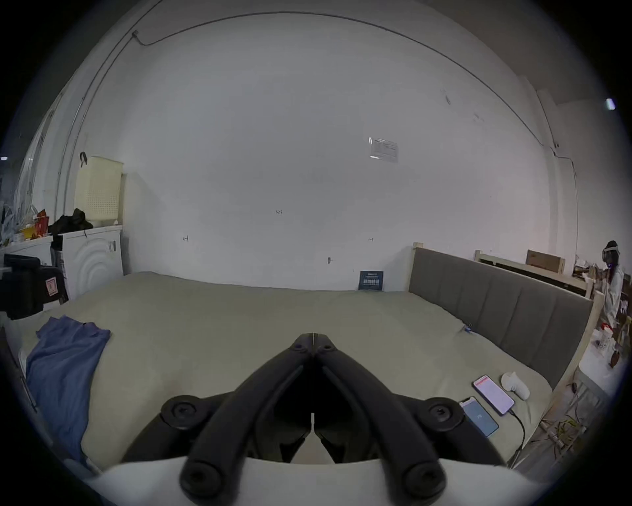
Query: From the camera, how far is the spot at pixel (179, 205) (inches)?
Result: Roughly 39.7 in.
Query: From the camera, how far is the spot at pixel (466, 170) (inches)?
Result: Roughly 47.3 in.
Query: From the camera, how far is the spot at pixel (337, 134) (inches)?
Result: Roughly 41.6 in.
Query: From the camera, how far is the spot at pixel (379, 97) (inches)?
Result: Roughly 40.4 in.
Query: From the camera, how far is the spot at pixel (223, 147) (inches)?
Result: Roughly 38.8 in.
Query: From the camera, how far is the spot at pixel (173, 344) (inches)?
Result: Roughly 17.1 in.
